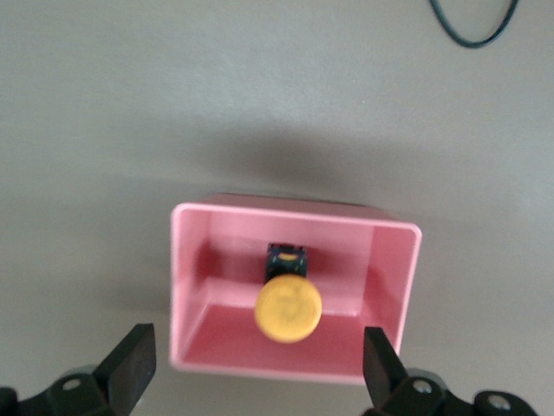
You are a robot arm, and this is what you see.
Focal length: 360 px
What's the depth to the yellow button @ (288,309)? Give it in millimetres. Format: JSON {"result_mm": 205}
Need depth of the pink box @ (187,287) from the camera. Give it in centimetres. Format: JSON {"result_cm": 23.5}
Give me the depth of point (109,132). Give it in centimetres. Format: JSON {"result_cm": 26.3}
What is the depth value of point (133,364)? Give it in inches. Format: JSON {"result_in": 5.1}
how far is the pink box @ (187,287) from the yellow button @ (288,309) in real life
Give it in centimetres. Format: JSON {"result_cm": 7.2}
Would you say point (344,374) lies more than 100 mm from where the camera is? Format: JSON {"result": true}
